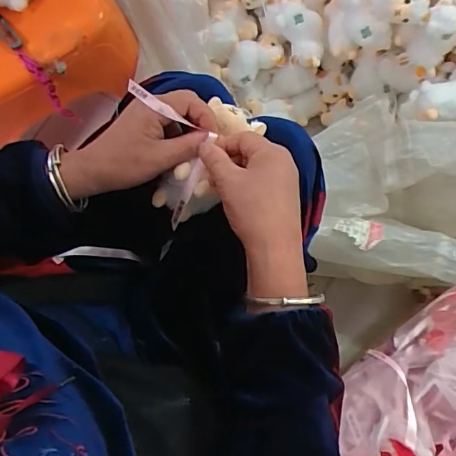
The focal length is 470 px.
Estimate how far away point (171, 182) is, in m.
0.43
